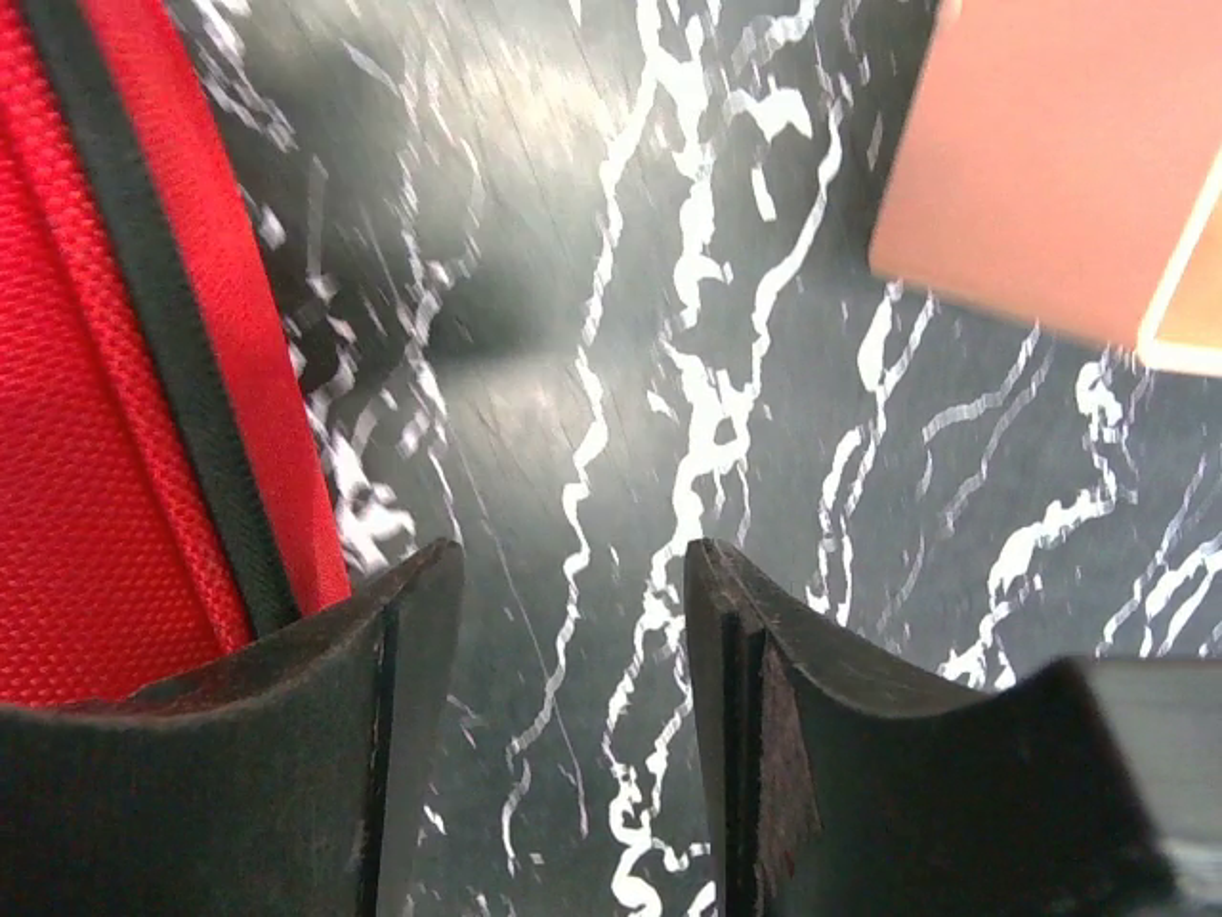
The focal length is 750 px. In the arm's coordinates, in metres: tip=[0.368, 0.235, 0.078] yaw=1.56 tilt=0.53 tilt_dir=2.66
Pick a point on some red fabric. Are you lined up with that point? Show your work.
Red fabric: at (142, 48)
Where the gripper would land: (515, 435)
Gap right in the image ~ -0.069 m
Gap up in the image ~ 0.089 m
Image right, in the arm's axes = (cos(yaw), sin(yaw)) = (cos(1.56), sin(1.56)) = (0.011, 1.000)
Image up, in the arm's axes = (-sin(yaw), cos(yaw)) = (-1.000, 0.011)
Move = gap right * image right + gap up * image up = -0.069 * (0.011, 1.000) + 0.089 * (-1.000, 0.011) = (-0.090, -0.068) m
New position = tip + move = (0.368, 0.235) + (-0.090, -0.068) = (0.278, 0.167) m
Length of the move = sqrt((-0.090)**2 + (-0.068)**2) = 0.113 m
Lined up (within 0.02 m)? 0.113 >= 0.02, so no
